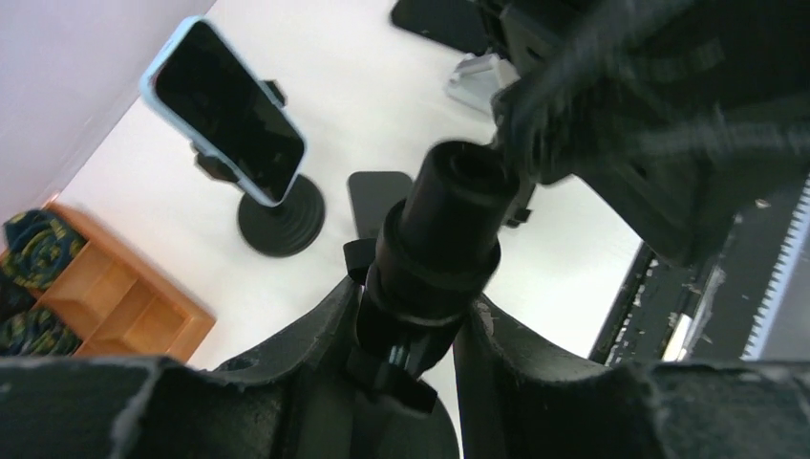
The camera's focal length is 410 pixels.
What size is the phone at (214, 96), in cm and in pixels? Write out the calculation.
True size: about 14.8 cm
Opposite edges: (162, 49), (298, 172)
Size in the image = sqrt((298 - 162)^2 + (172 - 49)^2) = 183 px
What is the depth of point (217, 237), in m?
0.523
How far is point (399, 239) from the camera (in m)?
0.100
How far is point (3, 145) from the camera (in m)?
0.504
